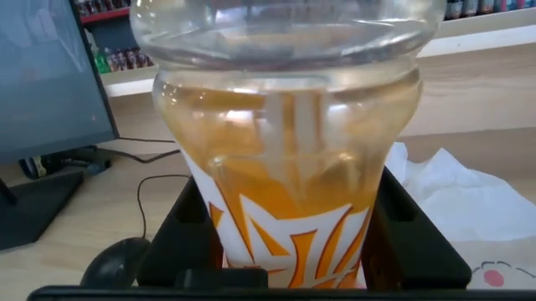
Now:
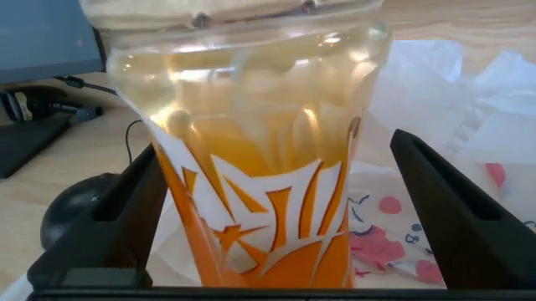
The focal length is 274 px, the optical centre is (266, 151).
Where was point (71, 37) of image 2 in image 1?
[87, 115]
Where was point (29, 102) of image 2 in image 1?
[43, 159]
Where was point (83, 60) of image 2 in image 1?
[97, 132]
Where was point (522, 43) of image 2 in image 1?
[477, 92]
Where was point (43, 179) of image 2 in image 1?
[67, 241]
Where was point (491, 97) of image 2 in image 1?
[430, 188]
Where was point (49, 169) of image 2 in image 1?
[71, 229]
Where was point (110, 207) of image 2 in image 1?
on the gripper
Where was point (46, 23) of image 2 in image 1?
[65, 106]
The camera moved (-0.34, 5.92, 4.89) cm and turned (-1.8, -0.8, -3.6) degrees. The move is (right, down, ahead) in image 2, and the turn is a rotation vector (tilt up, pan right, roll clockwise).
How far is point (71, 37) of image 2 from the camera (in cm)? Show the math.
Match in image 1: (87, 115)
Lens distortion: small
Corrected for the turn = (87, 115) rotated by (1.8, 0.8, 3.6) degrees = (94, 96)
Disparity in y = 96 − 37 = 59 px
Pixels from centre = 96 − 151 = -55 px
Depth = (focal length × move down − pixels from centre × move ahead) / disparity = (274 × 5.92 − (-55) × 4.89) / 59 = (1622.08 − (-268.95)) / 59 = 1891.03 / 59 = 32.1 cm
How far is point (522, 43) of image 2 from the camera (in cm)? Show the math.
Match in image 1: (477, 92)
Lens distortion: small
Corrected for the turn = (477, 92) rotated by (1.8, 0.8, 3.6) degrees = (488, 96)
Disparity in y = 96 − 43 = 53 px
Pixels from centre = 96 − 151 = -55 px
Depth = (focal length × move down − pixels from centre × move ahead) / disparity = (274 × 5.92 − (-55) × 4.89) / 53 = (1622.08 − (-268.95)) / 53 = 1891.03 / 53 = 35.7 cm
